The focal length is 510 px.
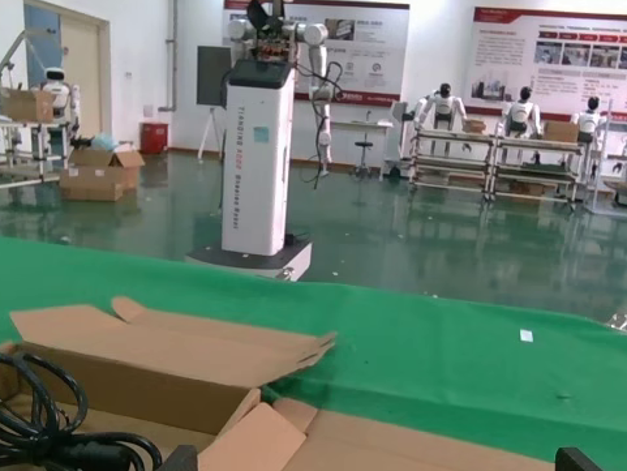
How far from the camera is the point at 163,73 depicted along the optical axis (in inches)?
282.48

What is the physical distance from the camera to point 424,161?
6091 millimetres

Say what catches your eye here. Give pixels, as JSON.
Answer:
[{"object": "coiled black power cord", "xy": [9, 420]}]

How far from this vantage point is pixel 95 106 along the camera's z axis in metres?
6.338

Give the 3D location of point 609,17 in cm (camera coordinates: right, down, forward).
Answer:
(345.6, -254.6, 580.9)

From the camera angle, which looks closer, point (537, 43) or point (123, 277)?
point (123, 277)

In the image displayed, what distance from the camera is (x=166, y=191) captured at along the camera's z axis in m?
5.228

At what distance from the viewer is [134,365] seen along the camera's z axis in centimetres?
46.2

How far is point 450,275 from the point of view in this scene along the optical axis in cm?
335.8

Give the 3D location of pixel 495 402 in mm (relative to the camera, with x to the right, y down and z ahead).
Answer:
(190, 174, 518)

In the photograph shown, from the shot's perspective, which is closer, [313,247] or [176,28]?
[313,247]

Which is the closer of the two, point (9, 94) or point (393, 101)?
point (9, 94)

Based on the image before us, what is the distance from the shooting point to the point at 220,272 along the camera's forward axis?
85.8cm

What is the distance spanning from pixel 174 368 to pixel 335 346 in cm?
22.2

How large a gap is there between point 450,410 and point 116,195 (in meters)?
4.839

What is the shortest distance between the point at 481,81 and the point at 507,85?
31.9 centimetres

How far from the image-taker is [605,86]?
597.9cm

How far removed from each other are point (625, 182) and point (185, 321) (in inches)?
235.83
